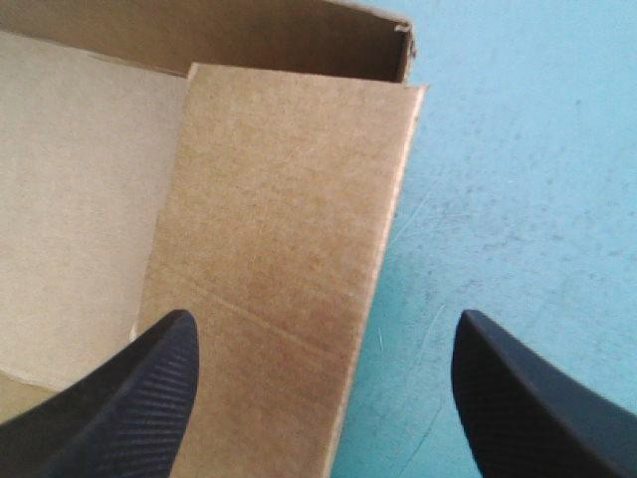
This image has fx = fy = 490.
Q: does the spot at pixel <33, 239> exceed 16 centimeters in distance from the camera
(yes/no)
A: Yes
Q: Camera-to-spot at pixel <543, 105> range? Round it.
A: Roughly 26 centimeters
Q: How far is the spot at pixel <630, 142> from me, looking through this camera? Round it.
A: Roughly 25 centimeters
